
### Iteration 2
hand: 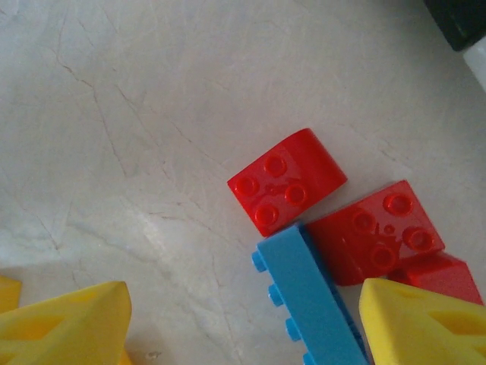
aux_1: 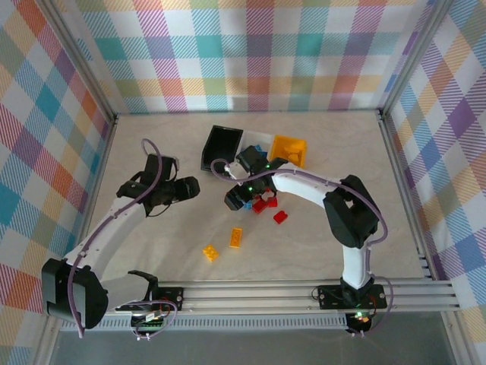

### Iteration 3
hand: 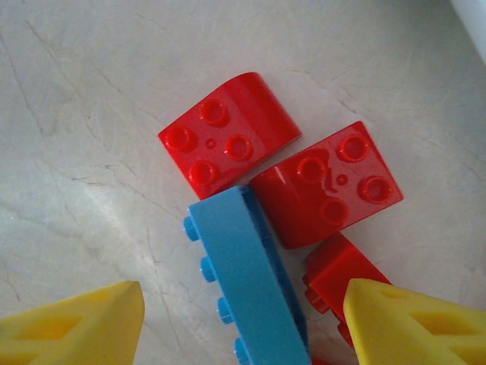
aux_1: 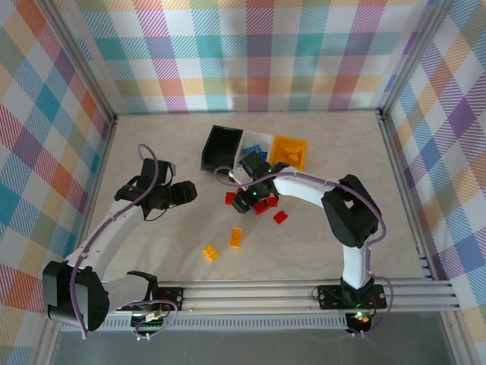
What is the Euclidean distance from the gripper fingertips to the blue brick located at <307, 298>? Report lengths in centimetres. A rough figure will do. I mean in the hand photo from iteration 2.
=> 4 cm
